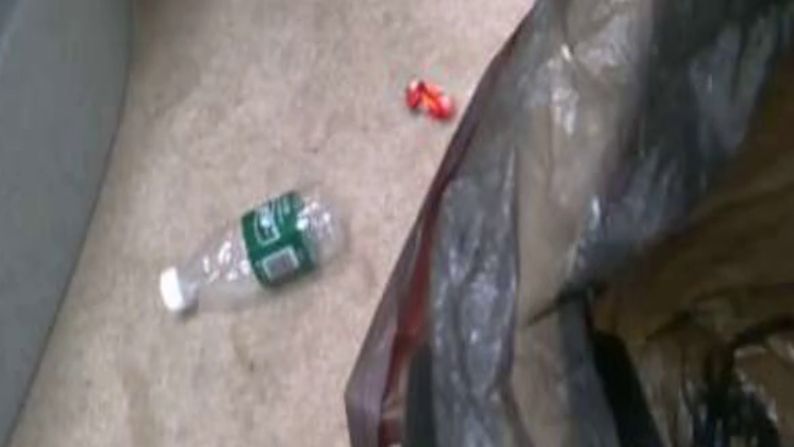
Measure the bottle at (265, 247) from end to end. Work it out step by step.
Real span ≈ 19.0 cm
Edges: (162, 299), (334, 214)
Apparent span = √((334 − 162)² + (299 − 214)²) = 192 px
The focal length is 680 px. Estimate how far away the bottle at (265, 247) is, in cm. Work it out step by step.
Distance = focal length × real span ÷ apparent span = 680 × 19.0 ÷ 192 = 67.3 cm
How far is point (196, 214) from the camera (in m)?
0.800
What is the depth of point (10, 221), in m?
0.657
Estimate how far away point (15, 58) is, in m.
0.672
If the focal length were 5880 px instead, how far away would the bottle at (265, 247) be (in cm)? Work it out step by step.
Distance = focal length × real span ÷ apparent span = 5880 × 19.0 ÷ 192 = 581.9 cm
